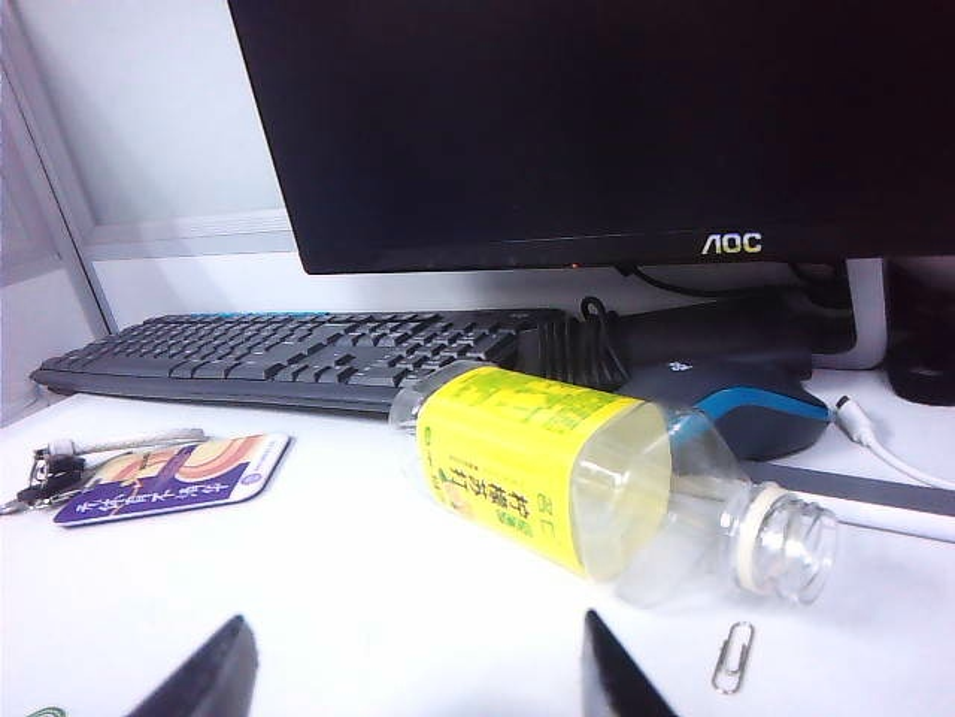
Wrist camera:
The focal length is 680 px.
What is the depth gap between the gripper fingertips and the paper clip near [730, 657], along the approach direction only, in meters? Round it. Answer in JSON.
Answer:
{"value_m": 0.07}
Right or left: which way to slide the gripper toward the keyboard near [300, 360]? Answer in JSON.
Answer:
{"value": "left"}
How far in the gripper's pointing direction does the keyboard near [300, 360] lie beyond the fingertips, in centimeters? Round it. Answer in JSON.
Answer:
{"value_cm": 33}
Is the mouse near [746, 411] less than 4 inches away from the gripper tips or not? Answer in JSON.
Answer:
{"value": false}
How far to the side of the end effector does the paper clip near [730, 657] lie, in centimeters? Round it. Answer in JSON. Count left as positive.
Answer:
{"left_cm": -8}
